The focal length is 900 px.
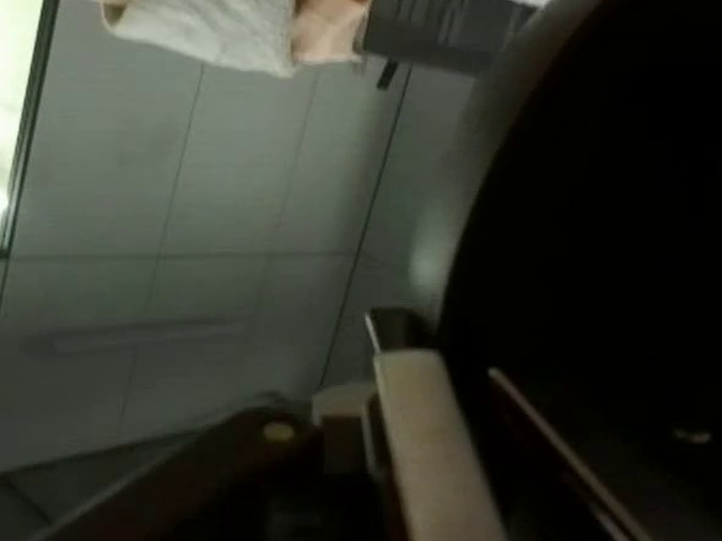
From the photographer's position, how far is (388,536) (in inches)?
3.72

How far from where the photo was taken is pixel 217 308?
4.218 m

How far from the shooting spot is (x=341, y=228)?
4.636m

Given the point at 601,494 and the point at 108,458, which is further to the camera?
the point at 108,458

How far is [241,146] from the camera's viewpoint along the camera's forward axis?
397.6 cm

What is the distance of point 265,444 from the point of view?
0.375ft

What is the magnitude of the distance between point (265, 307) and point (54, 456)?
1.232 metres

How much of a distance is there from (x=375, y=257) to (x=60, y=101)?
2.074 meters

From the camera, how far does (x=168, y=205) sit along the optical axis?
3.802 metres

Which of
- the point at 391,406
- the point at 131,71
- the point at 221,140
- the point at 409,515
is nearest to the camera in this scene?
the point at 409,515

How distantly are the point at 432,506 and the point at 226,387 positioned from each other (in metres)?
4.442

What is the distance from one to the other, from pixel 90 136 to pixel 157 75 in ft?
1.239

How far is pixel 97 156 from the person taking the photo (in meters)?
3.473

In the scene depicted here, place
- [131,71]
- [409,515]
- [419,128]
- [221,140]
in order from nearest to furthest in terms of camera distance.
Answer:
[409,515] → [131,71] → [221,140] → [419,128]

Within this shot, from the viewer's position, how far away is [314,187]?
4397mm

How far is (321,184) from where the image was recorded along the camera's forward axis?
4418 millimetres

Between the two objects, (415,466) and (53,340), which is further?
(53,340)

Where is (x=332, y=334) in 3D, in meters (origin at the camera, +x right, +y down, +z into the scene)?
(-0.163, 0.343, 4.882)

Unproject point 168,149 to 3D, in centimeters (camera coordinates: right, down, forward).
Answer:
(-80.7, -51.1, 370.1)

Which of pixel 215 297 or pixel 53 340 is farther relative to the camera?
pixel 215 297

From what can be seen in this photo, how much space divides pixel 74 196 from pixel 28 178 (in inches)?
8.43

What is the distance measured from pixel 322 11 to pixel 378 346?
0.296m

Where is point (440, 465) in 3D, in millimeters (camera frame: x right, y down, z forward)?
(9, 22, 105)
